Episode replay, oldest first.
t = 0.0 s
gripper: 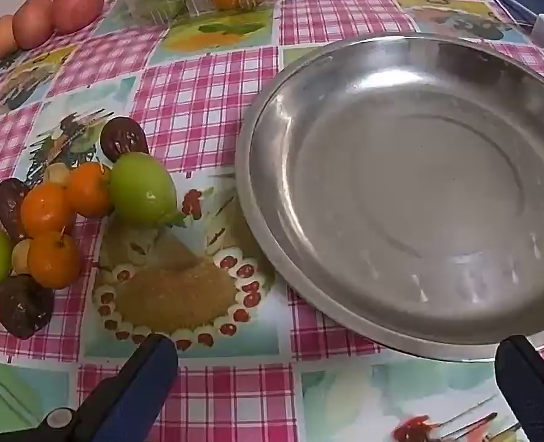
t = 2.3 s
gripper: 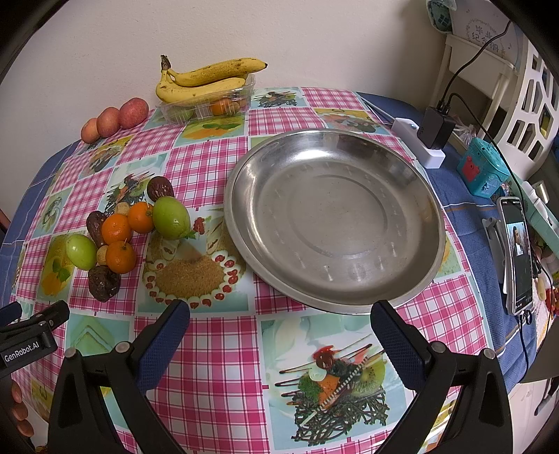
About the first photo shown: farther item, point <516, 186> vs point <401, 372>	Point <516, 186>
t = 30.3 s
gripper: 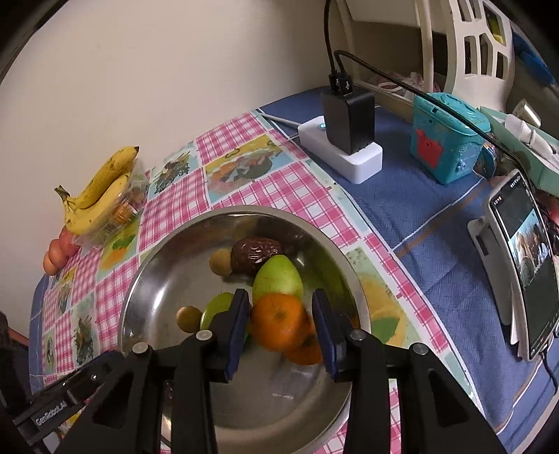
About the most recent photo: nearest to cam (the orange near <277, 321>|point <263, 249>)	The orange near <277, 321>
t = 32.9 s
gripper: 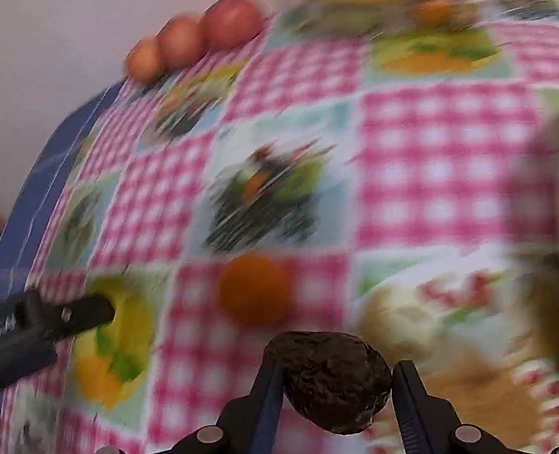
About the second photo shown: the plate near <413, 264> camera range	18.5 cm
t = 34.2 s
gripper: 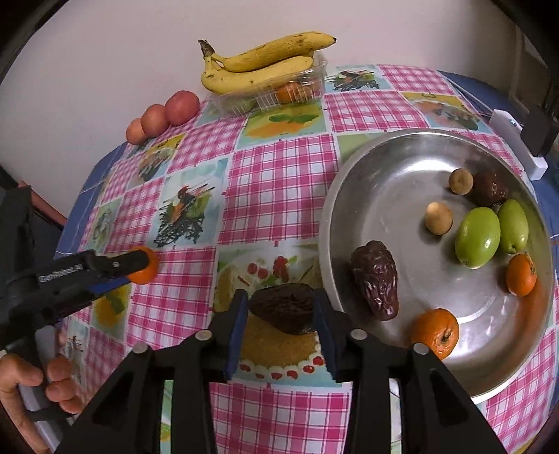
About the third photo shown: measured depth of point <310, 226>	16.8 cm
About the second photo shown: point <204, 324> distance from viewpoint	16.9 cm
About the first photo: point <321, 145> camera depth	23.8 cm
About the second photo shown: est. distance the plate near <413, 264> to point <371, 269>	4.6 cm
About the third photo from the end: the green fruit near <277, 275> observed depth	14.9 cm
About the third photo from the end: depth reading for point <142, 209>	32.1 cm
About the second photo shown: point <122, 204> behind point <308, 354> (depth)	6.4 cm
